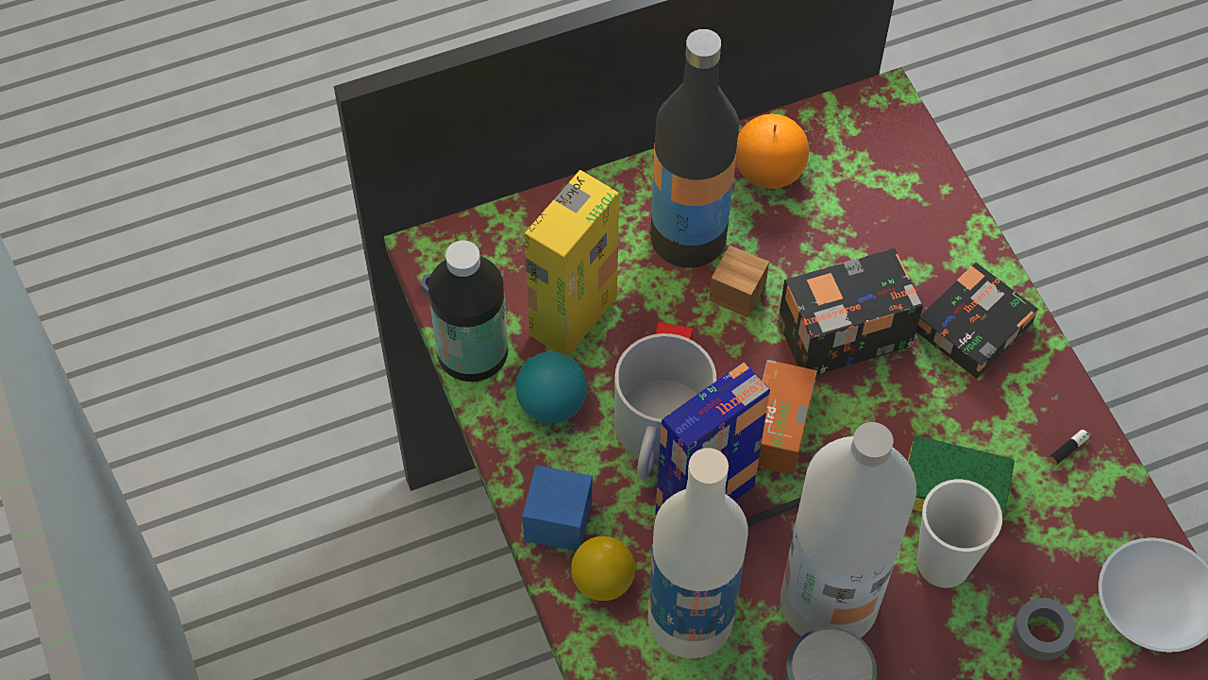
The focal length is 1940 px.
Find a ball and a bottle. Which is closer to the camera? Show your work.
Ball: at (603, 568), depth ≈ 169.1 cm
Bottle: at (847, 533), depth ≈ 151.4 cm
Depths: 151.4 < 169.1
Answer: bottle
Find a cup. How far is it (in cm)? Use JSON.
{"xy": [959, 526], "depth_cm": 173.7}
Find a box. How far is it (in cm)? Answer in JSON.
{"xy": [572, 263], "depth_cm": 173.2}
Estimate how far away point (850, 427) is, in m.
1.824
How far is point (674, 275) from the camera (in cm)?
190.9
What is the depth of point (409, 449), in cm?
243.3
